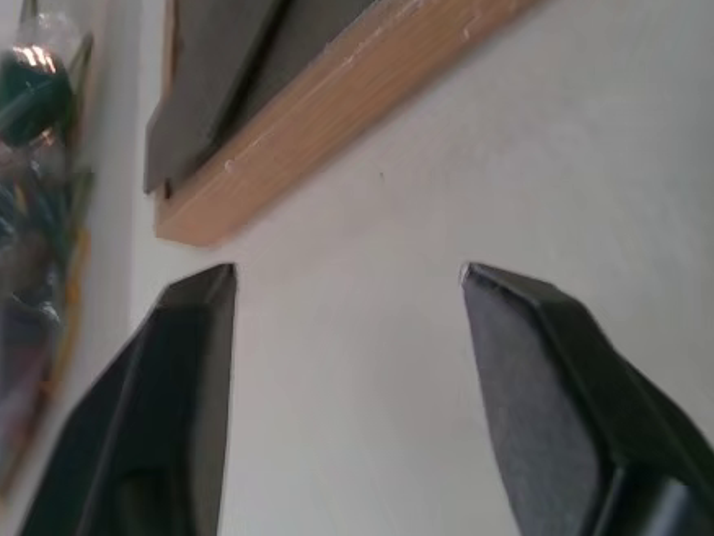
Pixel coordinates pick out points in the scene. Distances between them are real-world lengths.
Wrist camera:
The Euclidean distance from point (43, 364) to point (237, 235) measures 0.196 m.
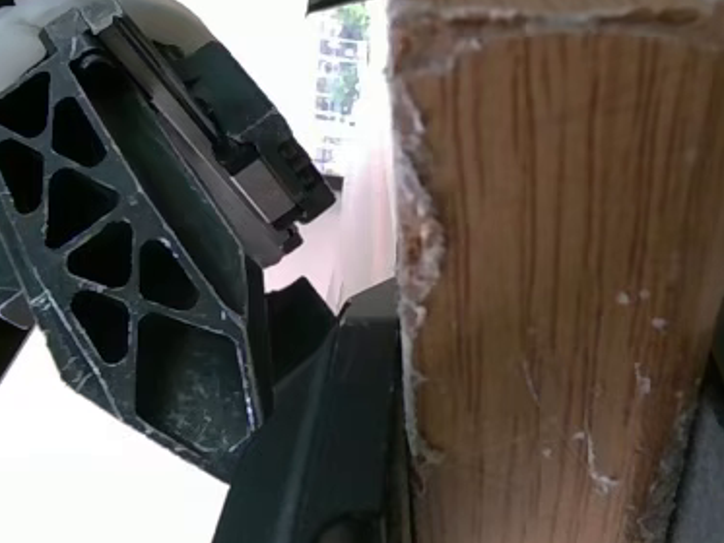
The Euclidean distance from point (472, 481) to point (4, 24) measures 0.148 m.
